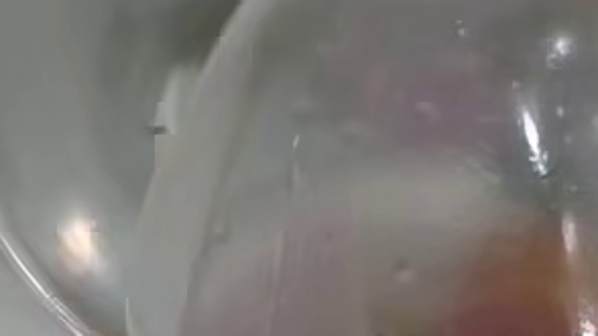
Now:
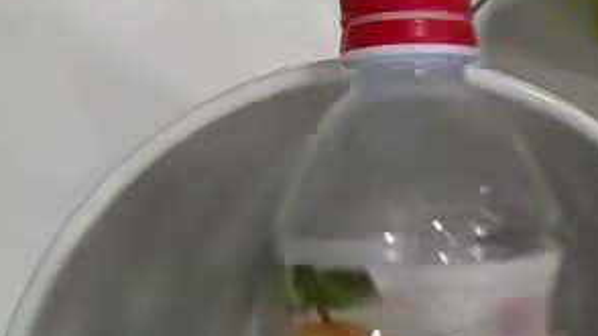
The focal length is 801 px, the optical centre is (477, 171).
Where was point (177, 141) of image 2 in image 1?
out of view
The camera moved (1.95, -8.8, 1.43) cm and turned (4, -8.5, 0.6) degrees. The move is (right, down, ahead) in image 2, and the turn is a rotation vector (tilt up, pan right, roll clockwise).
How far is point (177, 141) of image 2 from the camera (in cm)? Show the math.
Match in image 1: out of view, so can't triangulate
Depth ≈ 21.9 cm
